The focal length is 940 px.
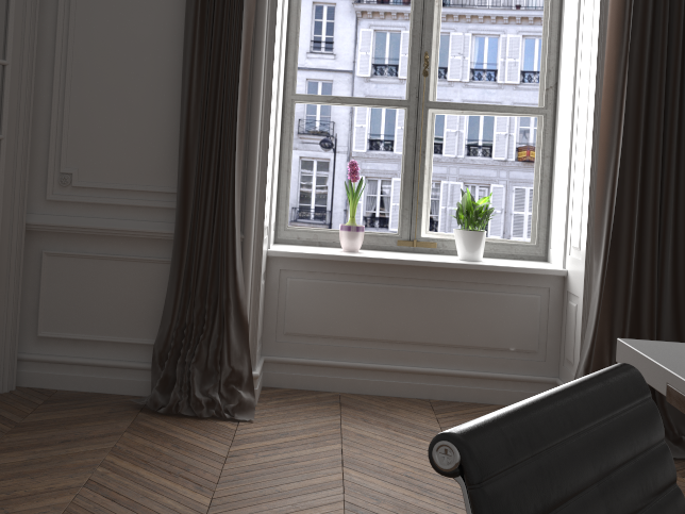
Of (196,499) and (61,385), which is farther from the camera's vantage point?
(61,385)

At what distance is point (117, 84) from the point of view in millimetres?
4329

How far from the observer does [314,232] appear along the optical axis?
5070 mm

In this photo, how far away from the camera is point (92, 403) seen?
425 cm

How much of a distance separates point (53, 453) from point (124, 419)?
535 millimetres

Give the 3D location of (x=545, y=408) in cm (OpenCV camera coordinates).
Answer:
(20, 15, 98)

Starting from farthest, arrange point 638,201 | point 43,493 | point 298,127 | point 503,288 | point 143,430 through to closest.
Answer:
1. point 298,127
2. point 503,288
3. point 638,201
4. point 143,430
5. point 43,493

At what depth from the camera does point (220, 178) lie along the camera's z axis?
14.0ft

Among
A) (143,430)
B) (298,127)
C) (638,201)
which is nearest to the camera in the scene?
(143,430)

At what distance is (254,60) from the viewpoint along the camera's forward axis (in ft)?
14.0

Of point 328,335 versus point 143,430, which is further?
point 328,335

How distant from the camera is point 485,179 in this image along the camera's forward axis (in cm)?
791

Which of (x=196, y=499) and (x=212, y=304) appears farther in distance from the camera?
(x=212, y=304)

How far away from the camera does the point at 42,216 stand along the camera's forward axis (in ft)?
14.3

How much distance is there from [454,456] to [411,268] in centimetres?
395

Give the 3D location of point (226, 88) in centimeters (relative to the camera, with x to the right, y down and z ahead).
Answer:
(-53, -77, 423)

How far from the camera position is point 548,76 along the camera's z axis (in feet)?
16.4

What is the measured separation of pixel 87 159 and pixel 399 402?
191 centimetres

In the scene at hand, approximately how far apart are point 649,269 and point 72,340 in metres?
2.65

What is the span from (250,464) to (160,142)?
1.59 meters

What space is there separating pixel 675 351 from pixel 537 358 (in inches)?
99.1

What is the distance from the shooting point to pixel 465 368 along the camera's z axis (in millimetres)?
4838

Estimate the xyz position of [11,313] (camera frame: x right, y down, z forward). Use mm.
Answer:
(-1525, 263, 4280)
